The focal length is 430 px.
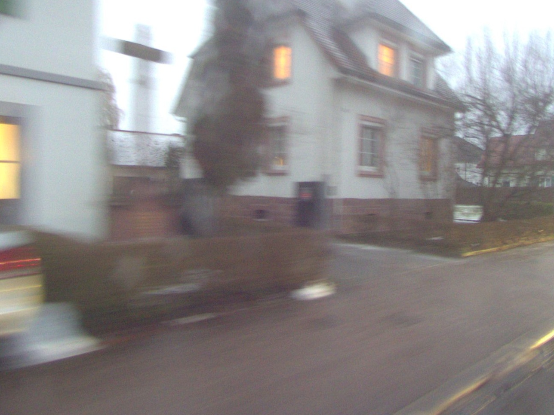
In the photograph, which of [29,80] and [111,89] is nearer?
[29,80]

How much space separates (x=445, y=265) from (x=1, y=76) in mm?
8464

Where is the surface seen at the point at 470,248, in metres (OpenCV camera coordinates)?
(4.38, 0.88, 9.76)

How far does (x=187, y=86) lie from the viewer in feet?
15.6

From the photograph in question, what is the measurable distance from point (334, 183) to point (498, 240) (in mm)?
4441

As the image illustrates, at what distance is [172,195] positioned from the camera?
759cm

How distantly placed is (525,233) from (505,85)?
4227mm

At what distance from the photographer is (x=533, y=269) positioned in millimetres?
8277

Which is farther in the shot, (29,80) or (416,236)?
(416,236)

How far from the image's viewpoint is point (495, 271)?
308 inches

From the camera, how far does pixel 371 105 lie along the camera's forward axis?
44.2ft

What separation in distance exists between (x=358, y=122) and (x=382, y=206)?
2824mm

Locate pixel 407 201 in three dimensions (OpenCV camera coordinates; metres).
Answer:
(4.56, -0.22, 15.00)

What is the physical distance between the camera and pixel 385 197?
14.1m

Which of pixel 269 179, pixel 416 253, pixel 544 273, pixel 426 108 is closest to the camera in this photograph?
pixel 544 273

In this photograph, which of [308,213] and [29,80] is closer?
[29,80]

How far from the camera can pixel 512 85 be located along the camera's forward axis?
12575 millimetres

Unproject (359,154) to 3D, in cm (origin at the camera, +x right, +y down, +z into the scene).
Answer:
(308, -193, 1604)

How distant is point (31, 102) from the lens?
7216 millimetres

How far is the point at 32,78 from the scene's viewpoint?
284 inches

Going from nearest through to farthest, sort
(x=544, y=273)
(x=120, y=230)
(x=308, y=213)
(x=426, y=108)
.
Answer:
(x=120, y=230), (x=544, y=273), (x=308, y=213), (x=426, y=108)

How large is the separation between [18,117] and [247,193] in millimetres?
8941

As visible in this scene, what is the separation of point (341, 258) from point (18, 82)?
21.5ft
